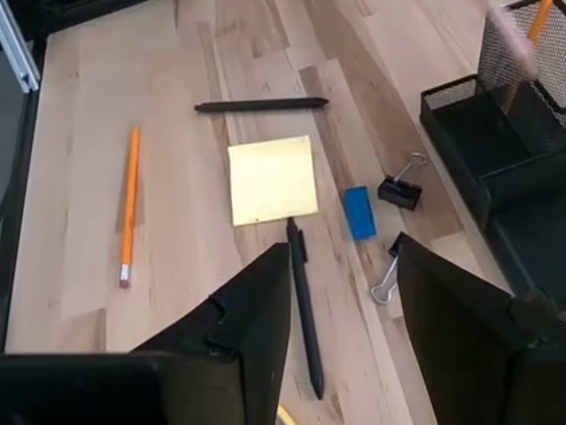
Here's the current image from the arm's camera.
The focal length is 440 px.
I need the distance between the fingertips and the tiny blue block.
0.264m
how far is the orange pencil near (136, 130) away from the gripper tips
0.420m
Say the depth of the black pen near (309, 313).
0.332m
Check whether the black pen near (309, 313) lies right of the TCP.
no
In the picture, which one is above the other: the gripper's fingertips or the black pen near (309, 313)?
the gripper's fingertips
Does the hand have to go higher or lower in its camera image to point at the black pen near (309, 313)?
down
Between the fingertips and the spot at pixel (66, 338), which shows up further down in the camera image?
the spot at pixel (66, 338)
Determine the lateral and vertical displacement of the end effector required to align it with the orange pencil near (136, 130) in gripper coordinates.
left: 0.199m, then down: 0.055m
